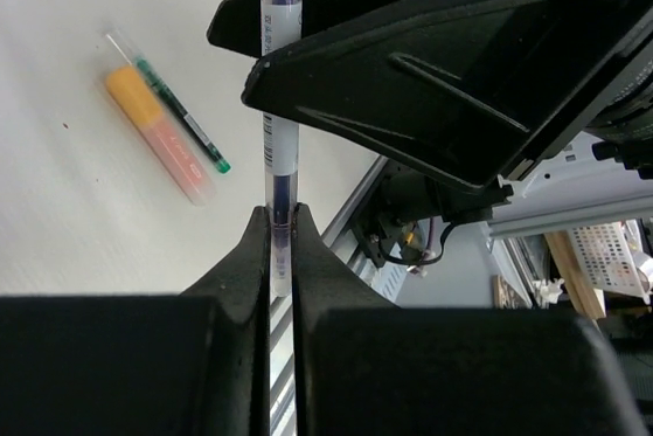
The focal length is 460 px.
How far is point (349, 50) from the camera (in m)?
0.105
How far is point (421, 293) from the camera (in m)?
0.606
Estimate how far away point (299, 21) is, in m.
0.111
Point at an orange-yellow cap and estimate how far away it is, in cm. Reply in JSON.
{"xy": [127, 88], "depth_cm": 32.2}
